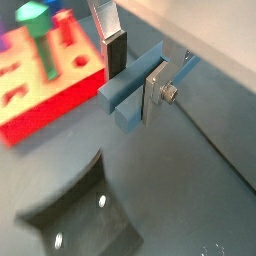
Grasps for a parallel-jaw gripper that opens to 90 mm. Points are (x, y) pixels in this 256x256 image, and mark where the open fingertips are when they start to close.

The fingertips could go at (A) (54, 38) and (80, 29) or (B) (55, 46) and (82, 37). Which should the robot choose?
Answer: A

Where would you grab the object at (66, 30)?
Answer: [[54, 35], [77, 28]]

